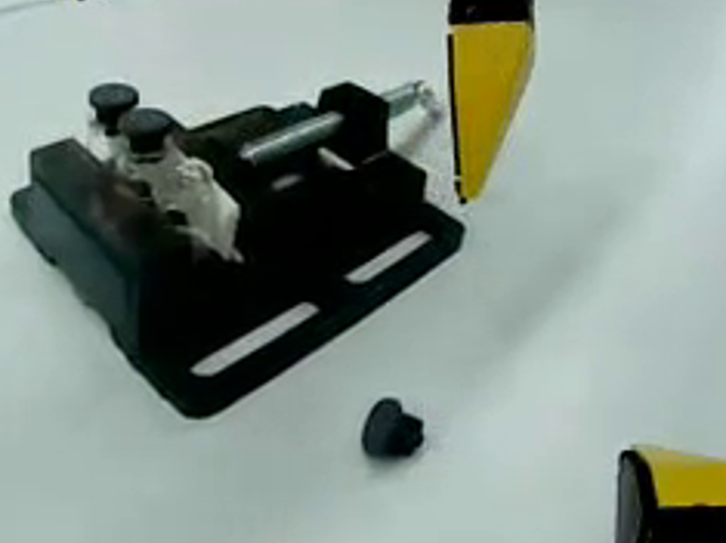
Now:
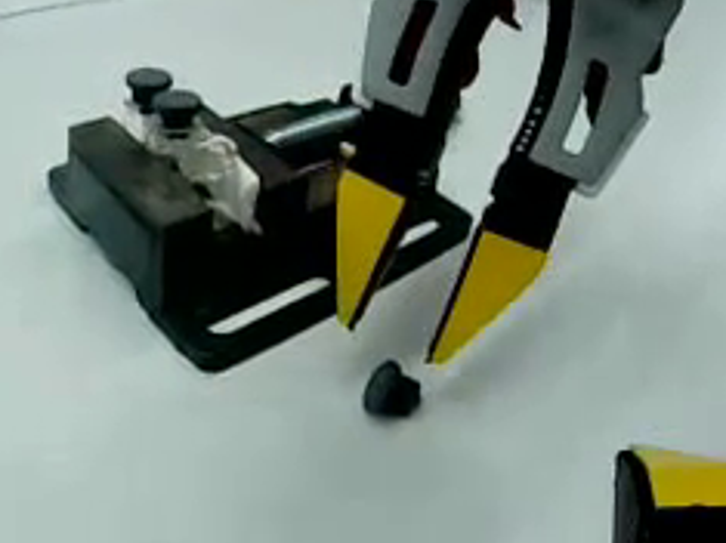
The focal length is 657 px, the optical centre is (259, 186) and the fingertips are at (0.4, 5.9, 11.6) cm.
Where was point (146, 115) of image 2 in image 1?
[112, 137]
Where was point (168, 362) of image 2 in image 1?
[150, 407]
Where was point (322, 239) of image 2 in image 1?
[306, 260]
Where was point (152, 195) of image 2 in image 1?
[124, 226]
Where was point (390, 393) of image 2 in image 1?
[391, 433]
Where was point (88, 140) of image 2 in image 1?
[51, 165]
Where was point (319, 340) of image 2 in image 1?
[310, 376]
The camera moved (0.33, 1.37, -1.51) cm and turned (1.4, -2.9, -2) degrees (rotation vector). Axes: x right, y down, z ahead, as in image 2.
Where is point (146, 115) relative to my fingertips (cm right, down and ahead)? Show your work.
Match in image 1: (112, 137)
Lens distortion: small
With the camera's turn undone = (112, 137) rotated by (-1.4, 2.9, 2) degrees = (148, 149)
Shift in y = 149 - 115 = 34 px
Pixels from centre = 149 - 186 = -37 px
Depth = (focal length * move down - pixels from centre * move ahead) / shift = (657 * 1.37 - (-37) * (-1.51)) / 34 = (900.09 - 55.87) / 34 = 844.22 / 34 = 24.8 cm
Right of the camera = (x - centre x) * depth / focal length = (146 - 259) * 24.8 / 657 = -4.3 cm
Down from the camera = (y - centre y) * depth / focal length = (115 - 186) * 24.8 / 657 = -2.7 cm
Offset = (right, down, depth) - fingertips = (-4.3, -2.7, 24.8) - (0.4, 5.9, 11.6) = (-4.7, -8.6, 13.2) cm
Would the fingertips close on that exact spot? no
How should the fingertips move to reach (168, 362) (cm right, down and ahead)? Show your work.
Match in image 1: (150, 407)
Lens distortion: too large to triangulate
Depth by eye: about 20.8 cm
Right of the camera: about -3.0 cm
Down from the camera: about 5.8 cm
Offset = (right, down, depth) - fingertips = (-3.0, 5.8, 20.8) - (0.4, 5.9, 11.6) = (-3.4, -0.1, 9.2) cm
Would the fingertips close on that exact spot? no
